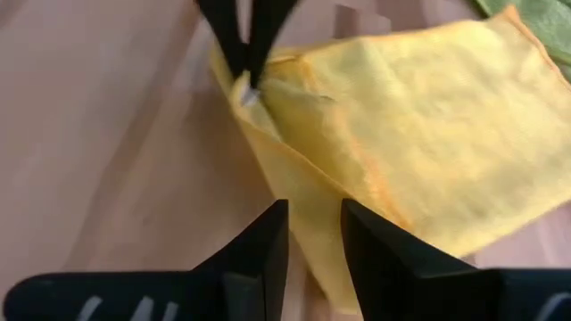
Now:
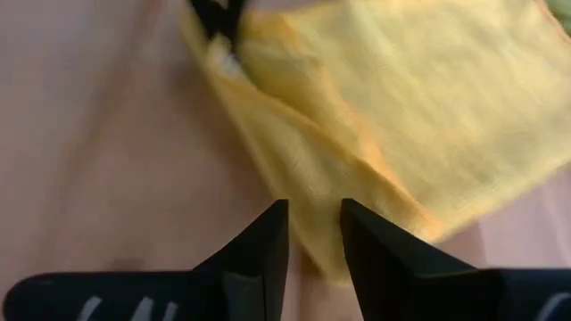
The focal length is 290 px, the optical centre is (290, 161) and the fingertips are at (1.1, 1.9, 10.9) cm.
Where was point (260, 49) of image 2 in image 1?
[279, 86]
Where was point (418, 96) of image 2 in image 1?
[422, 134]
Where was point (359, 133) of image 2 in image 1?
[365, 166]
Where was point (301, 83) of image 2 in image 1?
[314, 118]
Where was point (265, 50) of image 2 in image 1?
[283, 87]
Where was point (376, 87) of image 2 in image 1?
[384, 123]
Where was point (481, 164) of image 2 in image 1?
[479, 200]
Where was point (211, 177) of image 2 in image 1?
[227, 206]
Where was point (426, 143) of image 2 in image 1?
[427, 178]
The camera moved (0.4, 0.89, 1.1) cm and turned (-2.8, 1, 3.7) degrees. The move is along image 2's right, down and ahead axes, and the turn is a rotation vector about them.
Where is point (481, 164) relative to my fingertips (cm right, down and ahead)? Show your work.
In image 1: (479, 200)
Lens distortion: small
Without the rotation = (479, 200) rotated by (2.8, -1, -3.7) degrees = (473, 173)
Parallax in y = 173 - 164 = 9 px, too small to triangulate
Depth by eye ≈ 13.7 cm
Right of the camera = (x - centre x) · depth / focal length = (481 - 290) · 13.7 / 290 = 9.0 cm
Down from the camera = (y - centre y) · depth / focal length = (164 - 161) · 13.7 / 290 = 0.1 cm
From the fingertips = (right, down, depth) - fingertips = (9.0, 0.1, 13.7) - (1.1, 1.9, 10.9) = (7.9, -1.8, 2.8) cm
If I closed now, would that point be between the fingertips? no
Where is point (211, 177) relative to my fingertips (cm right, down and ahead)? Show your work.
In image 1: (227, 206)
Lens distortion: small
Without the rotation = (227, 206) rotated by (2.8, -1, -3.7) degrees = (225, 196)
Parallax in y = 196 - 177 = 19 px
Pixels from centre = 196 - 161 = 35 px
Depth = (focal length · move down - pixels from centre · move ahead) / parallax = (290 · 0.89 - 35 · 1.1) / 19 = (258.1 - 38.5) / 19 = 219.6 / 19 = 11.6 cm
Right of the camera = (x - centre x) · depth / focal length = (211 - 290) · 11.6 / 290 = -3.2 cm
Down from the camera = (y - centre y) · depth / focal length = (177 - 161) · 11.6 / 290 = 0.6 cm
From the fingertips = (right, down, depth) - fingertips = (-3.2, 0.6, 11.6) - (1.1, 1.9, 10.9) = (-4.3, -1.3, 0.7) cm
If I closed now, would that point be between the fingertips? maybe
